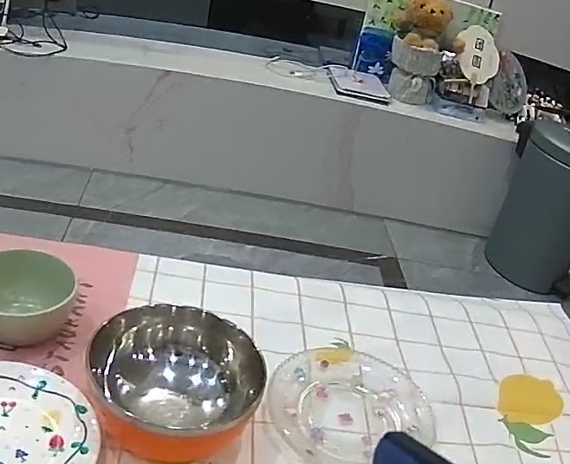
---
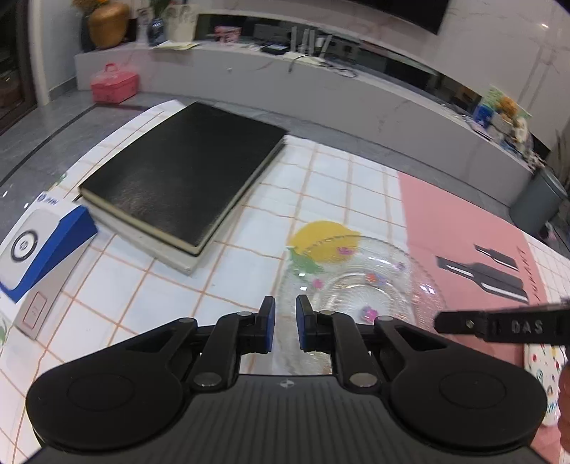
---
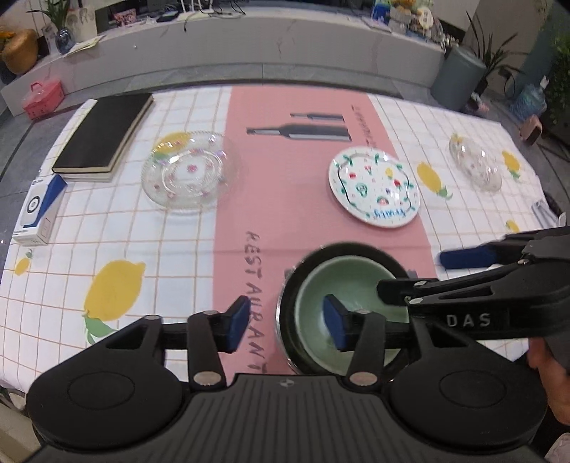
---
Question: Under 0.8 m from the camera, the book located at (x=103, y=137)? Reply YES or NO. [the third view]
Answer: YES.

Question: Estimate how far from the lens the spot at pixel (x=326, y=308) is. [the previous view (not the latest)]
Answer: 0.20 m.

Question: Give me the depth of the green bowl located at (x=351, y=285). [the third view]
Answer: 0.21 m.

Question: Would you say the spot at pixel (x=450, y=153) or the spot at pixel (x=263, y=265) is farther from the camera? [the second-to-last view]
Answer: The spot at pixel (x=450, y=153).

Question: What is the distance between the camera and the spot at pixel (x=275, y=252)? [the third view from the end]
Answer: 1.49 m.

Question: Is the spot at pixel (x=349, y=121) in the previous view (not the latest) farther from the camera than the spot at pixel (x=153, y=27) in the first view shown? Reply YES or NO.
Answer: NO.

